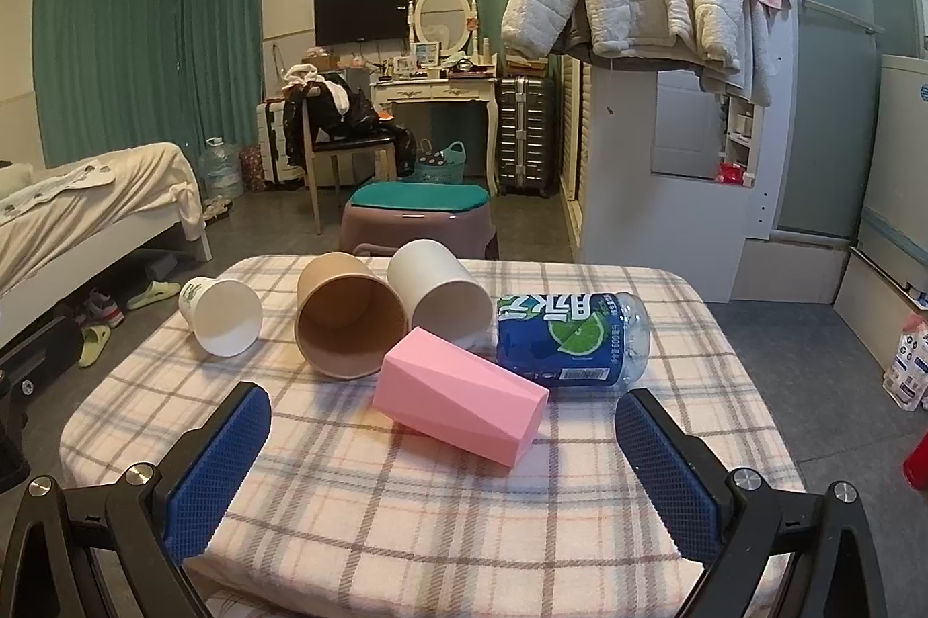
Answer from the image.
How long do you think the plain white cup @ (441, 299) is, in inches? Roughly is fine. Reply in plain English. -> About 4 inches.
Please check if the plain white cup @ (441, 299)'s width goes beyond 2 inches. -> Yes.
The pink faceted cup @ (459, 403) to the brown paper cup @ (348, 323), how far, in inches? Roughly is fine. Reply in plain English. -> About 7 inches.
Work out whether the plain white cup @ (441, 299) or the blue-labelled plastic bottle is the more distant one. Reply in plain English. -> It would be the plain white cup.
Estimate depth: the pink faceted cup @ (459, 403). (Unit: inches) Roughly is fine. Reply in plain English. -> Depth: 9 inches.
